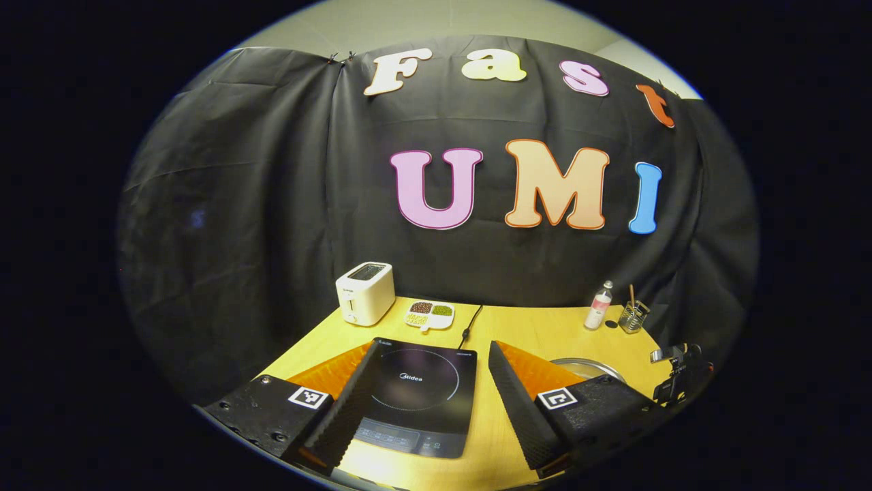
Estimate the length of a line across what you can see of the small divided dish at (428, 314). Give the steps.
Physical size ≈ 14.9 cm
Edge pixels: (404, 316), (453, 316)
Apparent size = 453 - 404 = 49 px
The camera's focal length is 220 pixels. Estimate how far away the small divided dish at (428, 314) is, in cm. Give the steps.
Depth = focal length · physical size / apparent size = 220 · 14.9 / 49 = 66.9 cm
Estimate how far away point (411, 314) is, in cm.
63.8
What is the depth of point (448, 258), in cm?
68.8
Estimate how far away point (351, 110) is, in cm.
62.2
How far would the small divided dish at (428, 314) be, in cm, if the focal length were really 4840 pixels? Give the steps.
Depth = focal length · physical size / apparent size = 4840 · 14.9 / 49 = 1471.8 cm
